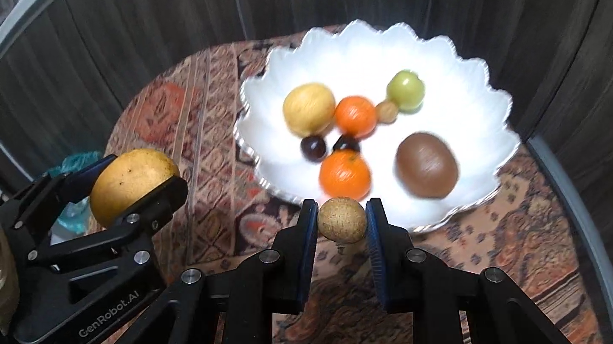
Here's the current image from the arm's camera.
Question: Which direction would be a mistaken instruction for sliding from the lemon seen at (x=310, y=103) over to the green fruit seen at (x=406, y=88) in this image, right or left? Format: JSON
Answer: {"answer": "left"}

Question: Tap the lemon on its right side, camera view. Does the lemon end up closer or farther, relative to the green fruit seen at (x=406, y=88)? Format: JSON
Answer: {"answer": "farther"}

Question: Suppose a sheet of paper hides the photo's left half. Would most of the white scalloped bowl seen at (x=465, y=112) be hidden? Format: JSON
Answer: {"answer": "no"}

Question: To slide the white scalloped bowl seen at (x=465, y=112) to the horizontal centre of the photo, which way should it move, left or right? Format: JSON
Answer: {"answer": "left"}

